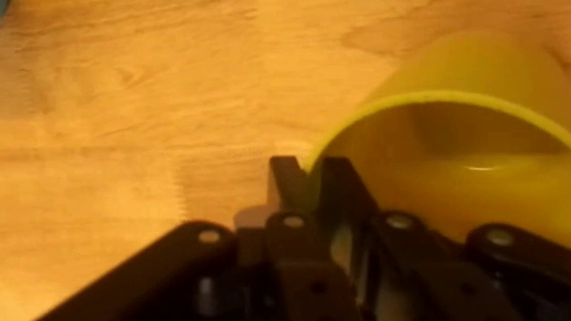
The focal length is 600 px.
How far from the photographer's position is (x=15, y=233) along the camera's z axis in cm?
33.1

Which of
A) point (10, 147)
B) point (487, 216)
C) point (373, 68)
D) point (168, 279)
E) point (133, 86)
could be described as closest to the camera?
point (168, 279)

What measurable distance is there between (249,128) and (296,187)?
0.113m

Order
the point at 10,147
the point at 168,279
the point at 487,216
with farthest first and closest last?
the point at 10,147
the point at 487,216
the point at 168,279

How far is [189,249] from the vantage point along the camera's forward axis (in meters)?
0.115

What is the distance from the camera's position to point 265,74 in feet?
0.818

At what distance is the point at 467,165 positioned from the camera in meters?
0.214

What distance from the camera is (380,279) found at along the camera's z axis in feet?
0.420

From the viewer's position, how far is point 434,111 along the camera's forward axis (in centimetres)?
22.1

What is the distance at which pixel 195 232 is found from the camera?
0.120 m

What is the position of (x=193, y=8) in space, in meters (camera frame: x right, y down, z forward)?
(-0.039, -0.065, 0.250)

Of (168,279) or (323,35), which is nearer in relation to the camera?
(168,279)

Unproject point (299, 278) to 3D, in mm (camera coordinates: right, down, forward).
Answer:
(2, 20, 103)

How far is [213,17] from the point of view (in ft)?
0.815

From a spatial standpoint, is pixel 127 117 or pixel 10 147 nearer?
pixel 127 117

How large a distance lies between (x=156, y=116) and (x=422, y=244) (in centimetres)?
17.6

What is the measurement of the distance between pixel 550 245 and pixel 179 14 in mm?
177

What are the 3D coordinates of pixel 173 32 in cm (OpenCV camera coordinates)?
(-4.9, -5.6, 25.6)

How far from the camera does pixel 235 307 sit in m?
0.124

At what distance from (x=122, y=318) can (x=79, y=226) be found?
23.4cm

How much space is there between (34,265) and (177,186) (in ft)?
0.384

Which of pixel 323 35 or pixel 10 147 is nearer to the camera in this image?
pixel 323 35

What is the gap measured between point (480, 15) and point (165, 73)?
0.428 feet
